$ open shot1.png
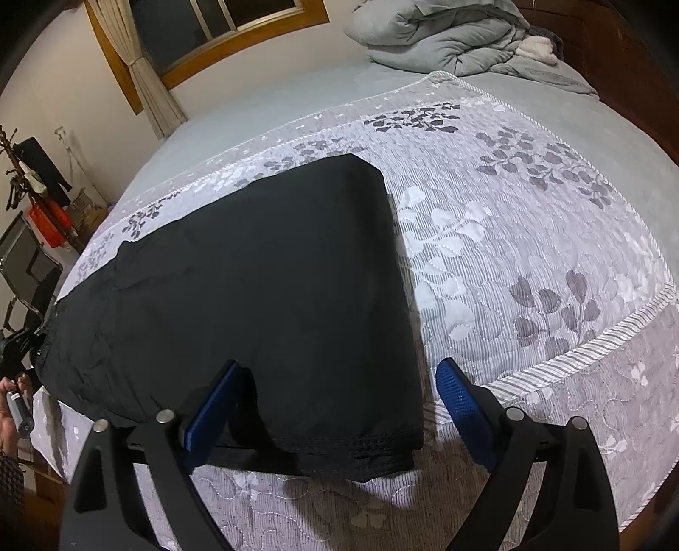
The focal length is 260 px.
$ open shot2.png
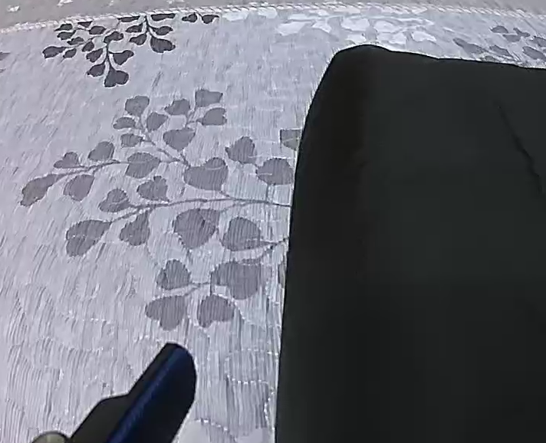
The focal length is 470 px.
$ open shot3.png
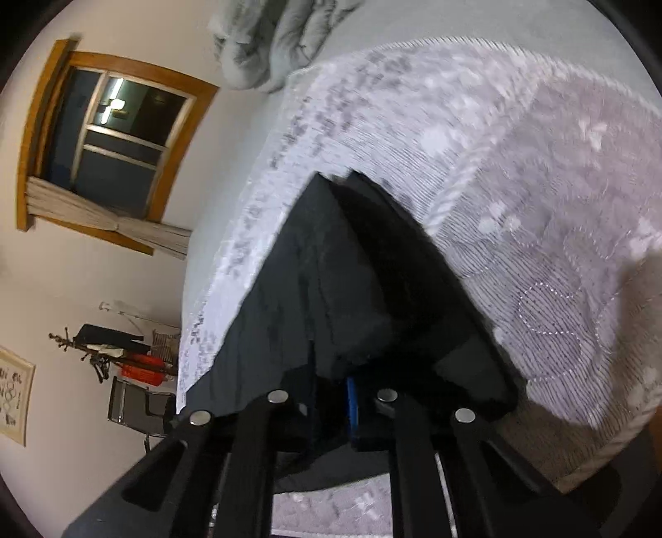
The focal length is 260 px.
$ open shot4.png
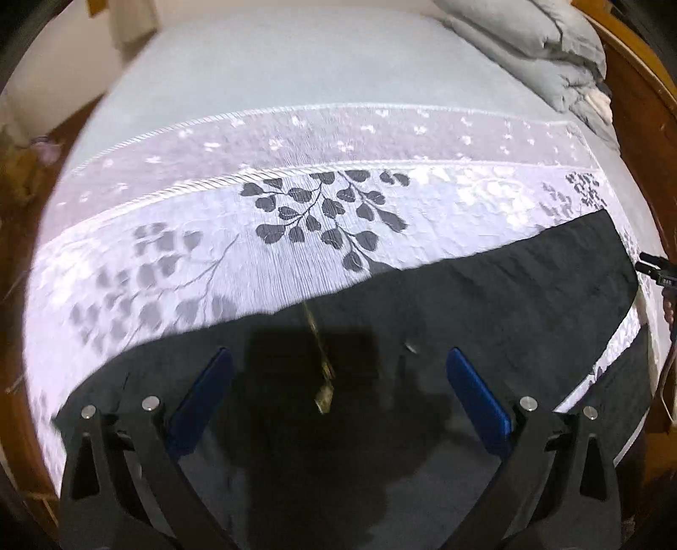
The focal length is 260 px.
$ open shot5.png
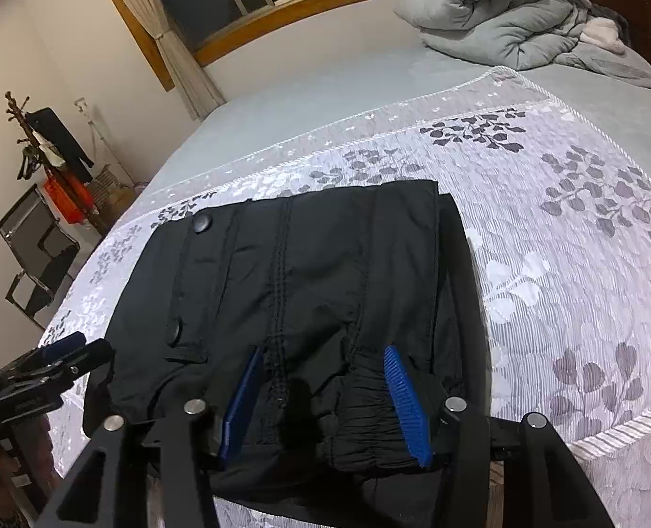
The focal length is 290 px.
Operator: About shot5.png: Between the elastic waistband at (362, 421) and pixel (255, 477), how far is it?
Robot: 5.7 cm.
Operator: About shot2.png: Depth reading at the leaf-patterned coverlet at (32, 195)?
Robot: 29.1 cm.
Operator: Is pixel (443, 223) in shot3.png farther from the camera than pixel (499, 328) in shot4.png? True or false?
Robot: False.
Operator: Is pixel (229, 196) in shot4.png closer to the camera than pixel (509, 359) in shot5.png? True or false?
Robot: False.
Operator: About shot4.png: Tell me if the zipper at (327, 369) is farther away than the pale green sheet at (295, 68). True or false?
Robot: False.
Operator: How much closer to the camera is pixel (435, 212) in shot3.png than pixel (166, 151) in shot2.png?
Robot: 17.5 cm.
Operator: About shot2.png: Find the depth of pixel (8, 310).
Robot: 23.3 cm.
